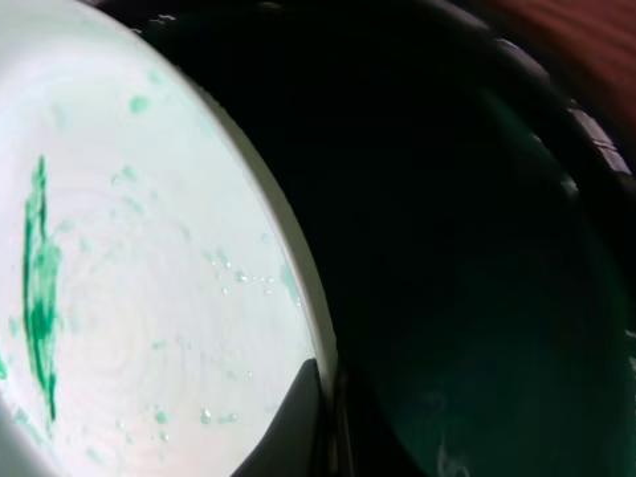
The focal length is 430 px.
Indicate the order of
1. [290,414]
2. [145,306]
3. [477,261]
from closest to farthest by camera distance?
[290,414]
[145,306]
[477,261]

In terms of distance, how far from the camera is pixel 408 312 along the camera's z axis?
0.168m

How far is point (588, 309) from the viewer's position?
0.148 m

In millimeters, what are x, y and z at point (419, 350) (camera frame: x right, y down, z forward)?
(39, 44, 167)

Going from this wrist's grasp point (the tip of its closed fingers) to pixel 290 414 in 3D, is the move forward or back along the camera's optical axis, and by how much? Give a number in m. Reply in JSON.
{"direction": "back", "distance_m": 0.025}

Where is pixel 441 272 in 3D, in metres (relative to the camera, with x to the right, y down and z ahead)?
(0.047, 0.013, 0.163)

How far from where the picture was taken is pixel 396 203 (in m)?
0.168

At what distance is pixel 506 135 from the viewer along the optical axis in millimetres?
154

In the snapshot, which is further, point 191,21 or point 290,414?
point 191,21

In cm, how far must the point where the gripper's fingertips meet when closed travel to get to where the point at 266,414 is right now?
2.3

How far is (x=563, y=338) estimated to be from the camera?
0.151 m

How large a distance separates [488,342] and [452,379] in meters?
0.020

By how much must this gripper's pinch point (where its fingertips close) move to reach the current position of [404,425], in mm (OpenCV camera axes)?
(33, 40, 74)

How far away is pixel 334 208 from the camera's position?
0.176 meters

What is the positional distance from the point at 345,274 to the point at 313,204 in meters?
0.032

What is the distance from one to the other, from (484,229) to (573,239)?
30mm

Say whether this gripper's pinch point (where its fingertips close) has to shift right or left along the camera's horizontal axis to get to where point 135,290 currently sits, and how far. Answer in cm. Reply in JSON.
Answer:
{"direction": "left", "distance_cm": 5.1}

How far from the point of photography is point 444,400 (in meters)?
0.164

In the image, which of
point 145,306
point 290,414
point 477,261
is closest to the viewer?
point 290,414

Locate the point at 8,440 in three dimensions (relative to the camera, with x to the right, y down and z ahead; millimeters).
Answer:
(-108, 70, 150)

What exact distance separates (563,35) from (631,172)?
0.175 ft

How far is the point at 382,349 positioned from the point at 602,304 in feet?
0.262

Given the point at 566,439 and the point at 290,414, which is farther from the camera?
the point at 566,439

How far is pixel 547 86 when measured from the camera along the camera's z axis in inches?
5.70

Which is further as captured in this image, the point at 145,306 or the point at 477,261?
the point at 477,261

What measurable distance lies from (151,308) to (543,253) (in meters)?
0.131

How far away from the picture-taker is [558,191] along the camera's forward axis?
0.150 m
